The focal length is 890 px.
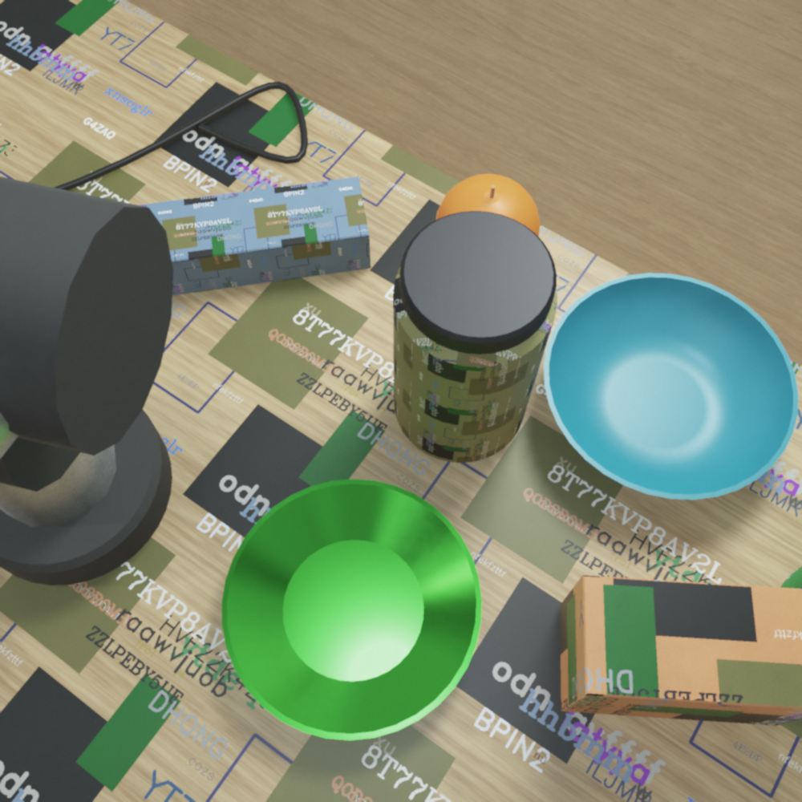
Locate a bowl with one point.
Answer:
(670,386)

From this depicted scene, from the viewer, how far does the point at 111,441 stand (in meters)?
0.333

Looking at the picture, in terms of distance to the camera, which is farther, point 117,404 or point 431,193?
point 431,193

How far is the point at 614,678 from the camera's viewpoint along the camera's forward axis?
430 mm

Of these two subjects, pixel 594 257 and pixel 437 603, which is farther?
pixel 594 257

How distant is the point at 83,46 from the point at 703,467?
0.562 metres

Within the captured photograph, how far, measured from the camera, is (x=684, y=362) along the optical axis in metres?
0.579

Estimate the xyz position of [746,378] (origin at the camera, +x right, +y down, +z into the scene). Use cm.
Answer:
(21.8, -1.4, 56.2)

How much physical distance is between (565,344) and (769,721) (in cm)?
24.2

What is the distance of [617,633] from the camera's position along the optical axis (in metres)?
0.439

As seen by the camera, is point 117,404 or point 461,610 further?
point 461,610

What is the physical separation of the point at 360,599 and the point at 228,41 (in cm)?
137.3

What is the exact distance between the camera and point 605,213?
1.454m

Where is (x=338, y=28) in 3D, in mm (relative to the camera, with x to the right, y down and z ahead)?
(-114, -681, 1630)

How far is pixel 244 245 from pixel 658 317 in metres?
0.273

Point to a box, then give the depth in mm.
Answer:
(682, 650), 436 mm

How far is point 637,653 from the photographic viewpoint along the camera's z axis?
43.5cm

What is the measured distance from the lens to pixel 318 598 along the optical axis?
51.2 cm

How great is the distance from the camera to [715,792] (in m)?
0.473
